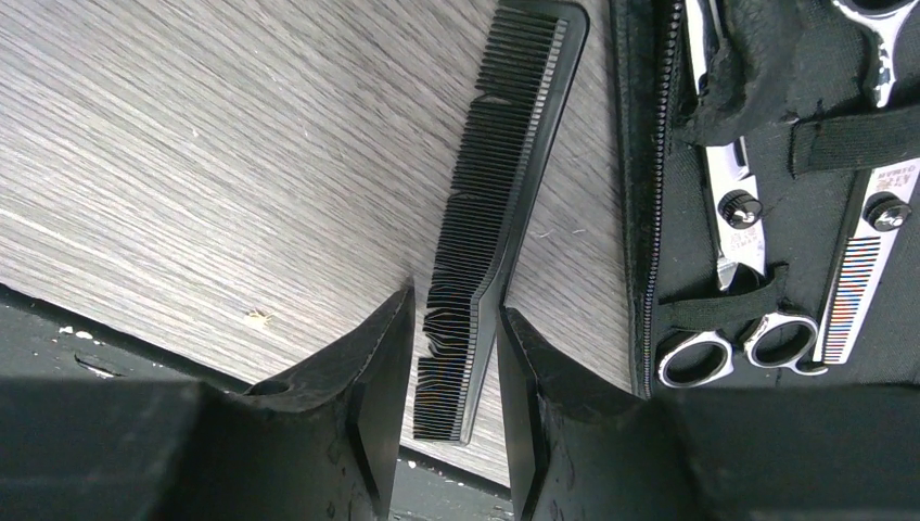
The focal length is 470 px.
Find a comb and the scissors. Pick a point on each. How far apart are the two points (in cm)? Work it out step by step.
Comb: at (538, 33), depth ≈ 10.2 cm
Scissors: at (736, 208), depth ≈ 11.7 cm
Gap in the image plane ≈ 6.4 cm
Depth gap = 11.7 − 10.2 = 1.5 cm
Distance = √(gap in the image plane² + depth gap²) = √(6.4² + 1.5²) = 6.6 cm
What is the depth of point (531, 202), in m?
0.128
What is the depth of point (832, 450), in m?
0.032
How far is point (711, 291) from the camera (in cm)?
14.5
